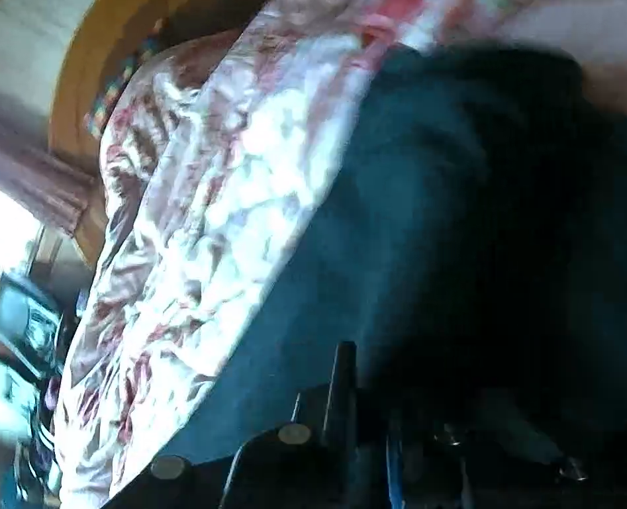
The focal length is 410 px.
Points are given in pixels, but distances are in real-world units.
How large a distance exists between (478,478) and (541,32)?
0.495ft

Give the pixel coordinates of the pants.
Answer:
(569, 259)

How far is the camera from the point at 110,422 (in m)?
0.53

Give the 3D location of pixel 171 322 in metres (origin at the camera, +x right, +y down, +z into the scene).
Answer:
(-0.170, 0.081, 0.462)

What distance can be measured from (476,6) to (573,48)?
0.07 metres

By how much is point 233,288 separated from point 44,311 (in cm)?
215.5

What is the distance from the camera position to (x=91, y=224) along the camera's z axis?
6.075 ft

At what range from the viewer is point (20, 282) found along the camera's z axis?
1.86 meters

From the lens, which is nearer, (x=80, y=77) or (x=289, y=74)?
(x=289, y=74)

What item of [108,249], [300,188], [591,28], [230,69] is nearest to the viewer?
[591,28]

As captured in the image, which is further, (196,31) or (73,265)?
(73,265)

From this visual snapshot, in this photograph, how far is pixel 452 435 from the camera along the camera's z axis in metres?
0.07

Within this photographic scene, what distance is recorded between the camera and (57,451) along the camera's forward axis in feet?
2.71

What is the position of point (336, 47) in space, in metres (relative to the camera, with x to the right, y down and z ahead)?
(0.015, -0.173, 0.310)

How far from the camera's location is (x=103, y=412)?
0.57 meters

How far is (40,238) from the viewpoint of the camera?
187.2 centimetres

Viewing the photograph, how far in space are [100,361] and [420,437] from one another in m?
0.79

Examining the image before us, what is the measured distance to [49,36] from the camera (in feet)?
4.51
